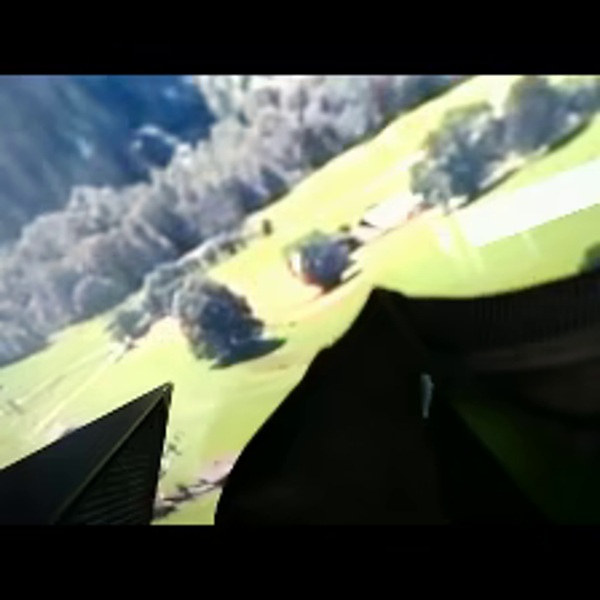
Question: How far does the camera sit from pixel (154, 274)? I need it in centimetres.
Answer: 16.6 centimetres.

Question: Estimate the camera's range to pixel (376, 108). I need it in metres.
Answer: 0.139 metres.

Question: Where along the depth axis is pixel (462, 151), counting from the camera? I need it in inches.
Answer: 5.7 inches.

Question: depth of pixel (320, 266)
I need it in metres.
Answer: 0.165 metres.

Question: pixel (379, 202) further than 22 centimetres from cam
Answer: No.

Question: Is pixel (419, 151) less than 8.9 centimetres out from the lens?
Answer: No.

